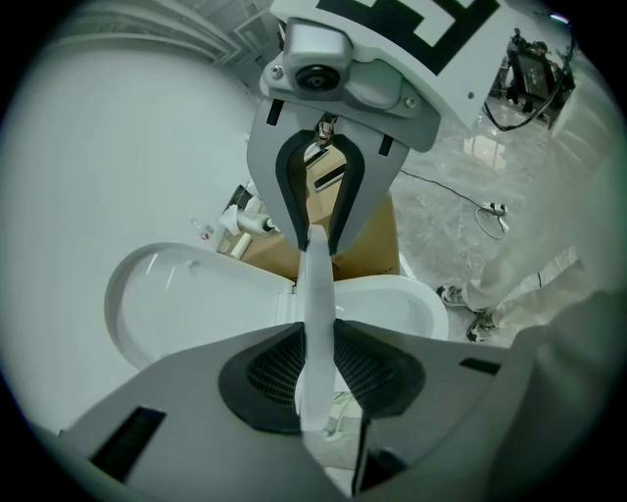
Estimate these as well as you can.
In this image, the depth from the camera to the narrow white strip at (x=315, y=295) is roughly 11.5 cm.
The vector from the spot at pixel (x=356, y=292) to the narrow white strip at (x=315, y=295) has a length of 39.3 cm.
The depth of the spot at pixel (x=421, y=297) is 36.0 cm.
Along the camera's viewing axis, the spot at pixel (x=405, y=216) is 97.5 cm out.
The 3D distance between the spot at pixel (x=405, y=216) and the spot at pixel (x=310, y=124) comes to 113.4 cm.
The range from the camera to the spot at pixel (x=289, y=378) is 7.2 cm.
